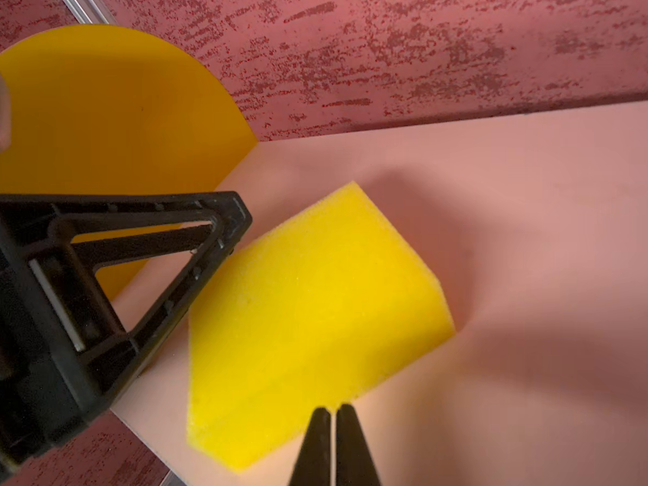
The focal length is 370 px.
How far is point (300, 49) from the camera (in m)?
0.367
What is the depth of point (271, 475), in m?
0.116
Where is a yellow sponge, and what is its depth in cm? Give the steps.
Pixel: (321, 309)
Edges: (189, 392), (413, 250)
Span in pixels = √((413 − 189)² + (392 − 250)²) = 265 px
True span ≈ 8.4 cm
Depth = focal length × true span ÷ span in pixels = 370 × 8.4 ÷ 265 = 11.7 cm
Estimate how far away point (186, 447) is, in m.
0.136
